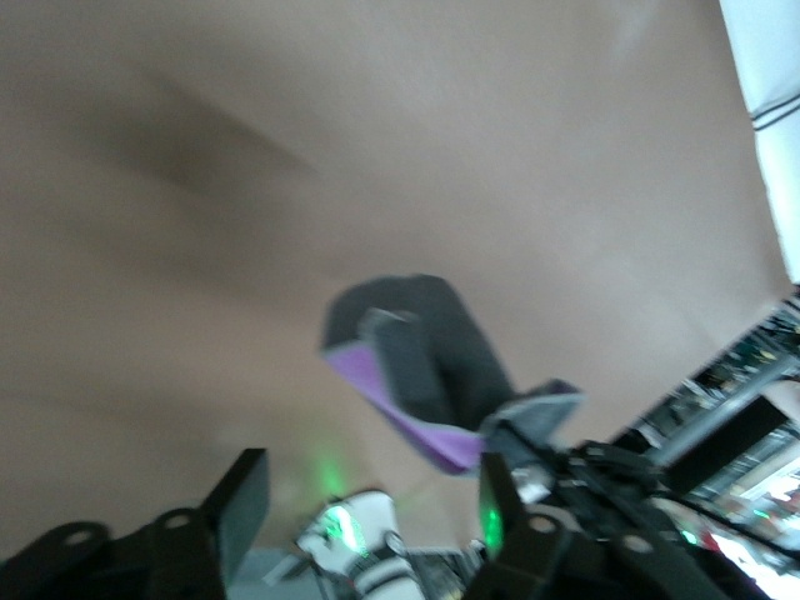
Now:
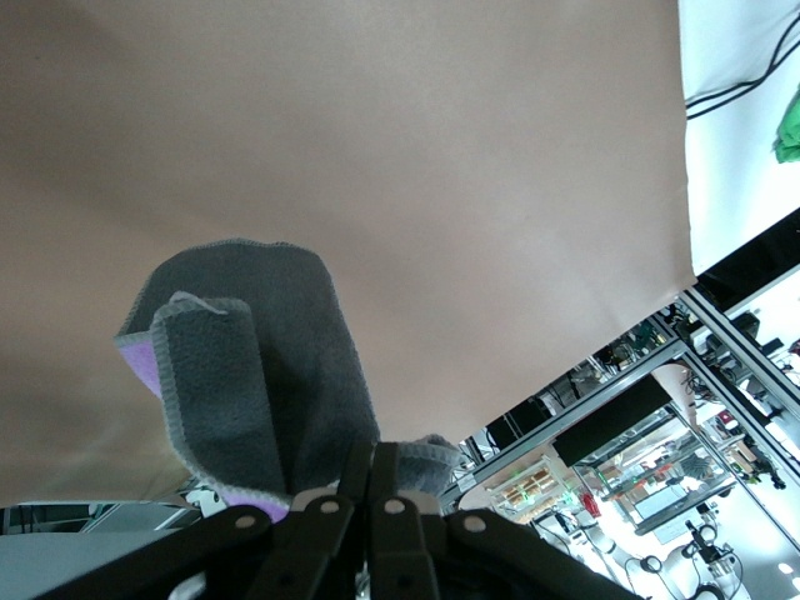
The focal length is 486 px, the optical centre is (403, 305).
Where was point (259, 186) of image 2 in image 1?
[356, 251]
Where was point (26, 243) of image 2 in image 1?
[176, 320]
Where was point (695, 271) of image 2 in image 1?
[792, 279]
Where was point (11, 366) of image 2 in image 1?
[162, 426]
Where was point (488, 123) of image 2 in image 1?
[553, 167]
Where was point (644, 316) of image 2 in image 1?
[741, 331]
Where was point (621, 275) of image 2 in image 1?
[709, 292]
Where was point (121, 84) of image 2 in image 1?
[247, 184]
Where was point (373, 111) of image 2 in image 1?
[449, 173]
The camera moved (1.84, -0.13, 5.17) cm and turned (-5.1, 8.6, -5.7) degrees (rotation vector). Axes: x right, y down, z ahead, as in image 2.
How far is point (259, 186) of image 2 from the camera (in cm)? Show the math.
Match in image 1: (356, 251)
Lens distortion: small
Without the rotation = (356, 251) rotated by (5.1, -8.6, 5.7) degrees = (288, 196)
Disparity in x = 288 - 259 = 29 px
Pixels from centre = 288 - 403 = -115 px
Depth = (focal length * move right - pixels from centre * move ahead) / disparity = (486 * 1.84 - (-115) * 5.17) / 29 = (894.24 - (-594.55)) / 29 = 1488.79 / 29 = 51.3 cm
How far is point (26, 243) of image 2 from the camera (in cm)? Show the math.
Match in image 1: (176, 320)
Lens distortion: small
Without the rotation = (176, 320) rotated by (5.1, -8.6, 5.7) degrees = (81, 248)
Disparity in x = 81 - 26 = 55 px
Pixels from centre = 81 - 403 = -322 px
Depth = (focal length * move right - pixels from centre * move ahead) / disparity = (486 * 1.84 - (-322) * 5.17) / 55 = (894.24 - (-1664.74)) / 55 = 2558.98 / 55 = 46.5 cm
